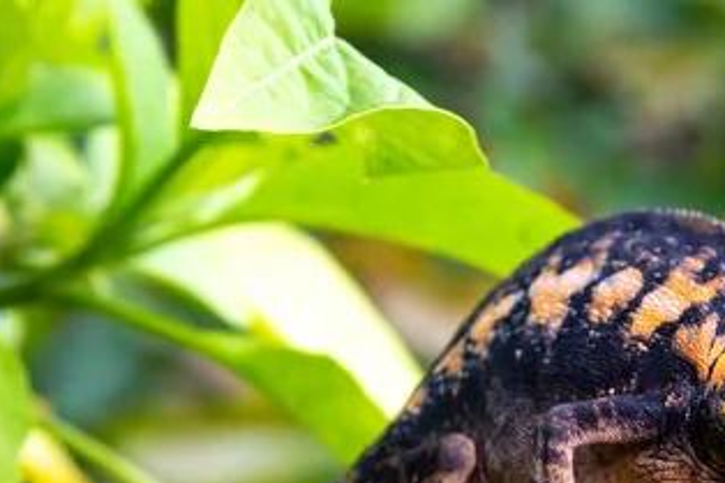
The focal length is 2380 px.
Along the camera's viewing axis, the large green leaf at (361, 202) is 54.0 cm out.
